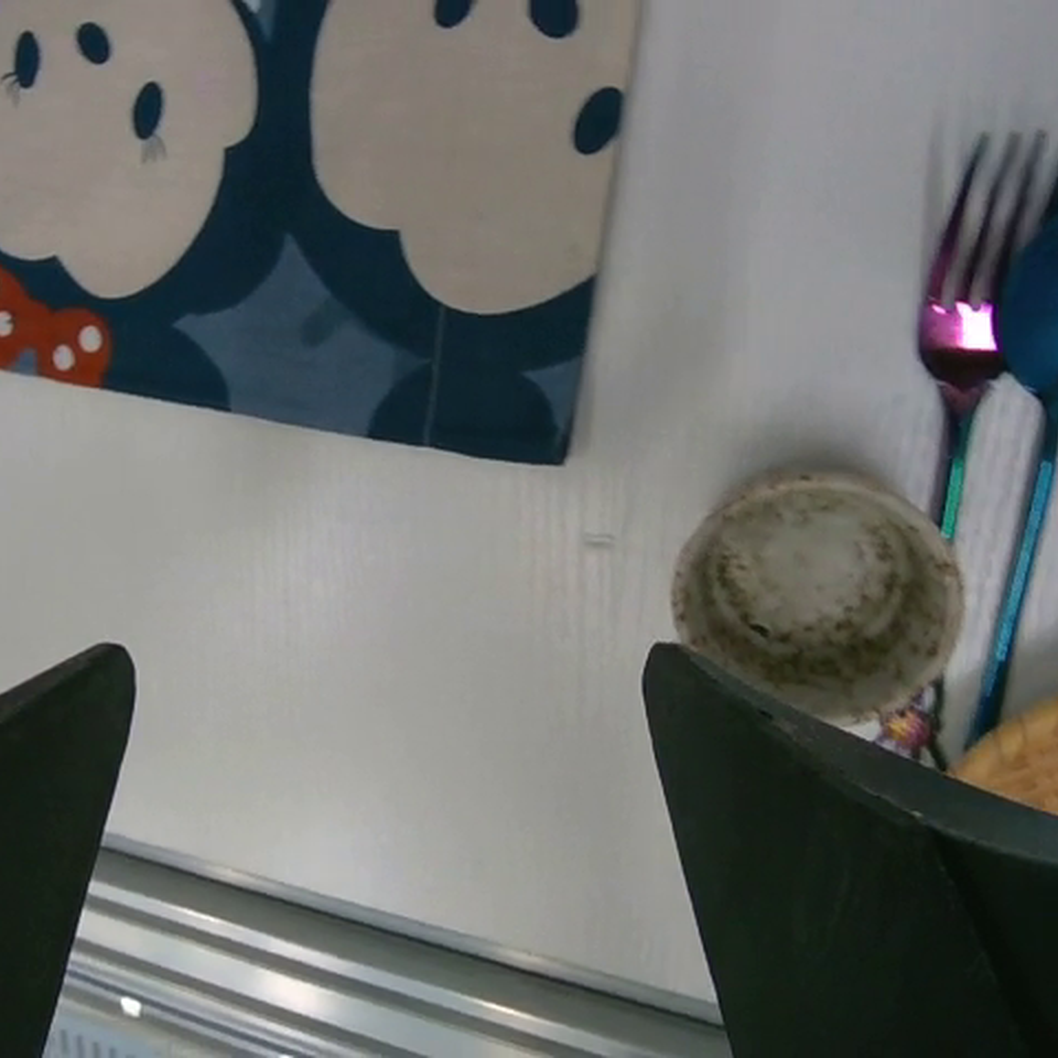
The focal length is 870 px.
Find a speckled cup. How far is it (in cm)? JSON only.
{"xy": [816, 585], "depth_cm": 26.1}
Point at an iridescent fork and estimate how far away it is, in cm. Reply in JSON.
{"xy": [959, 351], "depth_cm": 23.3}
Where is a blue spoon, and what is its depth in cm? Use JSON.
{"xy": [1056, 298], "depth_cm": 21.1}
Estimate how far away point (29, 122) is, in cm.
32.0
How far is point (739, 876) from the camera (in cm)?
10.8
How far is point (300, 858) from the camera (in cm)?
37.2
